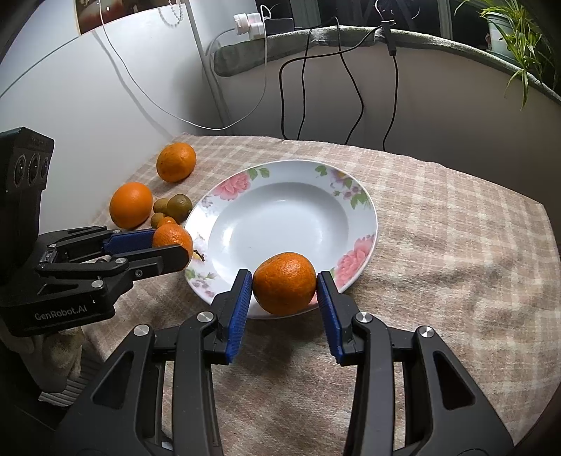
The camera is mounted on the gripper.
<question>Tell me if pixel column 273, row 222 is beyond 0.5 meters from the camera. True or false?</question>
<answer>false</answer>
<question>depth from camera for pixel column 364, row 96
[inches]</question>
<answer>Around 13.8 inches.</answer>
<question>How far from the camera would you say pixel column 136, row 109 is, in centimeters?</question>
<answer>Depth: 37.2 centimeters.</answer>
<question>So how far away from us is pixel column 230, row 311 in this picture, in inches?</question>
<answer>About 3.2 inches from the camera.</answer>
